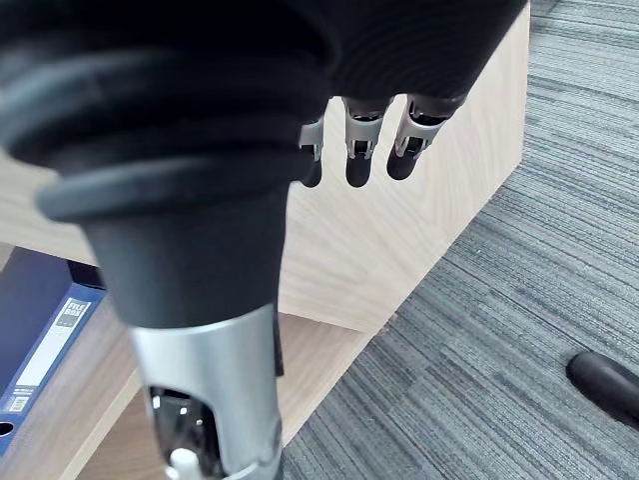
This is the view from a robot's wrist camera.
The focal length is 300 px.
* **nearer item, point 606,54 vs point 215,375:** Point 215,375.
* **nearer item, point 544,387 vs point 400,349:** Point 544,387.
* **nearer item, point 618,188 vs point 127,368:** Point 127,368.
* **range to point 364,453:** 58 cm.
